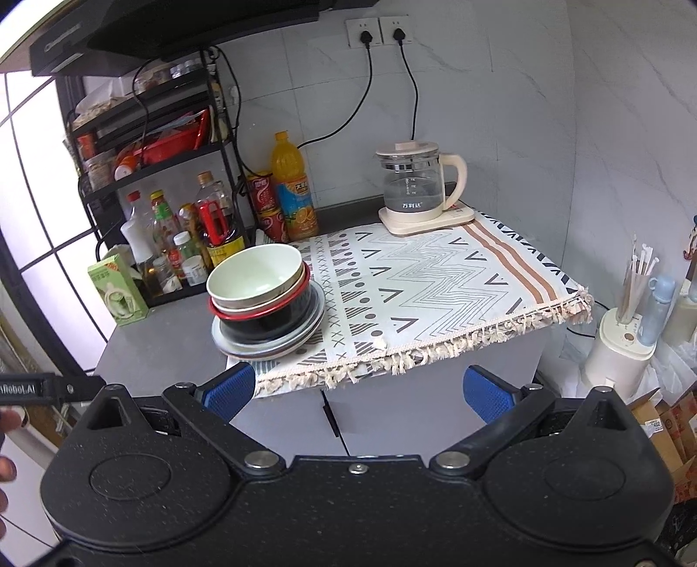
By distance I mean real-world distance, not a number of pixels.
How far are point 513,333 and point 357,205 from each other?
0.549m

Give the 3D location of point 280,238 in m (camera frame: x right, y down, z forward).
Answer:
(-0.201, -0.128, 0.822)

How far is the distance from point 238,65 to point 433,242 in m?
0.646

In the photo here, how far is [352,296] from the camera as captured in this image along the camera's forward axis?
0.589m

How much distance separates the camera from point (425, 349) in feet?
1.591

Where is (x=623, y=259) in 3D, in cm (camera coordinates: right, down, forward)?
(93.1, -10.0, 85.0)

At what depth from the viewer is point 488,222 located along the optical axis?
75.8cm

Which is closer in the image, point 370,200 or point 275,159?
point 275,159

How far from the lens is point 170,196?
746 millimetres

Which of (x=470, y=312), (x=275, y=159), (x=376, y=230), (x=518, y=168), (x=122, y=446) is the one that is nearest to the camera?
(x=122, y=446)

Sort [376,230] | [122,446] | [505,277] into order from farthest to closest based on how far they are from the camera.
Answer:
[376,230]
[505,277]
[122,446]

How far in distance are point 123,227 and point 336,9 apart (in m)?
0.731

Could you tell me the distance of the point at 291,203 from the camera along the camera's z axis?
0.763 metres

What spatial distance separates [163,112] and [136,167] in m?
0.179

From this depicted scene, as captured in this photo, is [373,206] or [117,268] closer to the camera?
[117,268]

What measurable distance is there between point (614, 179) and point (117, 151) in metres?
1.511

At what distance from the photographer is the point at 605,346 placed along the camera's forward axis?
0.686 meters

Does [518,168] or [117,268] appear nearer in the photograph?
[117,268]

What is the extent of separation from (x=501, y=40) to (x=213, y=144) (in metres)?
0.860

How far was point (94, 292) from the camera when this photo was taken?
0.844 m

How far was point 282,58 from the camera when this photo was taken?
636 mm

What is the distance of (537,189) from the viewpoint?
994 mm

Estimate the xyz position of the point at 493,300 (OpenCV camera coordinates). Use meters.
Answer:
(0.231, 0.022, 0.519)
